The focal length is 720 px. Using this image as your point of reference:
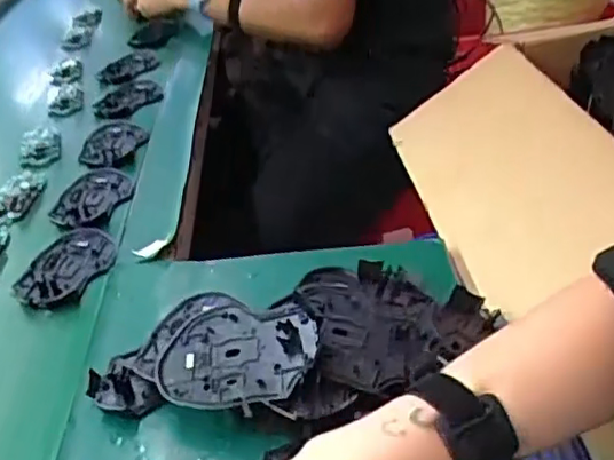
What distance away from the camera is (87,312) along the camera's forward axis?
60.6cm

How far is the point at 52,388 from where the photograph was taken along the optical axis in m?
0.532

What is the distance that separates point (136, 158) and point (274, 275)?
0.304 m

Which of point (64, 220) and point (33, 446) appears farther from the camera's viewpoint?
point (64, 220)

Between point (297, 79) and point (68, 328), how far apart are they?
0.782 m

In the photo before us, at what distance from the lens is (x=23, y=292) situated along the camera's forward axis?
0.635 meters

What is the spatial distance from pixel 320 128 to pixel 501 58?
0.485 metres

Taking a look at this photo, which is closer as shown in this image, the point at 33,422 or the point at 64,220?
the point at 33,422

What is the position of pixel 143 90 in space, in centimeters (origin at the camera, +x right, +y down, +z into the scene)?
(-22.5, -19.2, 99.5)

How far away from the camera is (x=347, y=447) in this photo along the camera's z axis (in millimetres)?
357

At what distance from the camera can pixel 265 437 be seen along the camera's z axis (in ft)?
1.550

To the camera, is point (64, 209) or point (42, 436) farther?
point (64, 209)

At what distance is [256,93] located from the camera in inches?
51.28

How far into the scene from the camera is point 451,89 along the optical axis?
92.2 centimetres

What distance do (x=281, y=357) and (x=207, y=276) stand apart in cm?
17.0

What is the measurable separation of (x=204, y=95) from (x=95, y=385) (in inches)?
21.44

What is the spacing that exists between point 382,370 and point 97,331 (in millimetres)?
240

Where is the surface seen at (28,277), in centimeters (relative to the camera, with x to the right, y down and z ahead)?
(-25.1, 4.3, 65.0)

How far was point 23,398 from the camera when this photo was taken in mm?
529

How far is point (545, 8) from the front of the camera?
236.1cm

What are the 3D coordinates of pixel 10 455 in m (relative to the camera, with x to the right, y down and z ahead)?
(-0.200, 0.153, 0.488)

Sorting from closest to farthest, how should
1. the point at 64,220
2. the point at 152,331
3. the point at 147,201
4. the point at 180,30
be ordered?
the point at 152,331
the point at 64,220
the point at 147,201
the point at 180,30

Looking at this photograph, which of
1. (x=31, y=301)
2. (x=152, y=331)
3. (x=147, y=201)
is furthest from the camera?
(x=147, y=201)
